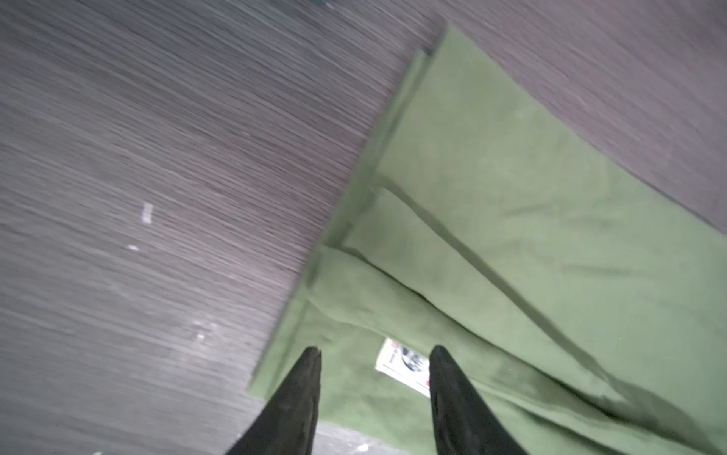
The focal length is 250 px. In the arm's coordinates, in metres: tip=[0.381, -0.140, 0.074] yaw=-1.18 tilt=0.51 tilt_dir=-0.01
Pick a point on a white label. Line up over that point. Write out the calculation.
White label: pixel (401, 364)
Where the gripper would land: (346, 315)
Gap right in the picture ≈ 0.035 m
Gap up in the picture ≈ -0.032 m
Picture right, in the arm's axes = (cos(yaw), sin(yaw)) = (cos(-1.18), sin(-1.18)) = (0.381, -0.925)
Picture up, in the arm's axes = (-sin(yaw), cos(yaw)) = (0.925, 0.381)
Move = gap right * picture right + gap up * picture up = 0.035 * (0.381, -0.925) + (-0.032) * (0.925, 0.381) = (-0.016, -0.045) m
Target = tip + move = (0.381, -0.140) + (-0.016, -0.045) = (0.365, -0.185) m
Length of the move = sqrt((-0.016)^2 + (-0.045)^2) = 0.048 m
Lined up before moving (within 0.02 m)? 0.048 >= 0.02, so no
